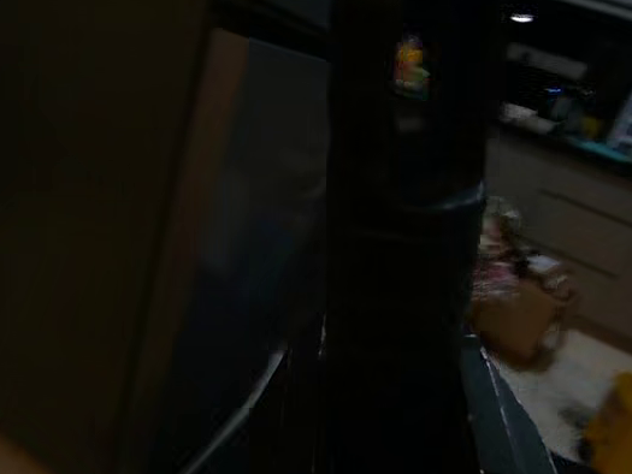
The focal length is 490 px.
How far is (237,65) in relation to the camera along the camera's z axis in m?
0.559

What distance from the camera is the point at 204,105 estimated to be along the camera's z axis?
584 millimetres

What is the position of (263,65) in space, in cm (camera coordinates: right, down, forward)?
(-6.5, -20.9, 59.5)

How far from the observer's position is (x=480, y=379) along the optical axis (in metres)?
0.071

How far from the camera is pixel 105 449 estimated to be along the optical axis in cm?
83.5

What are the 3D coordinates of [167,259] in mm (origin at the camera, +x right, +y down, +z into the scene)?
(-203, 31, 676)

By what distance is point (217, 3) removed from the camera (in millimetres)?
539

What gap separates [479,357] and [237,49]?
1.783 feet

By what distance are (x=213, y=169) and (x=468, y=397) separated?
0.571 metres

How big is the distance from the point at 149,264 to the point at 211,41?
315 millimetres

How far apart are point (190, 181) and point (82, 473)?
1.991ft

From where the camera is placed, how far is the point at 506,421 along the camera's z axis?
0.218 ft

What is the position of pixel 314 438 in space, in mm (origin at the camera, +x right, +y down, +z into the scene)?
(0, 27, 66)

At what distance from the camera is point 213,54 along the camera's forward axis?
56.1 cm

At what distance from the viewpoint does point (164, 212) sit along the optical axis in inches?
25.63

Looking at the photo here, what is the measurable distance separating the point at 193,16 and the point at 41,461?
837 millimetres

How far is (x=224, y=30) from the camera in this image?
55.0 centimetres
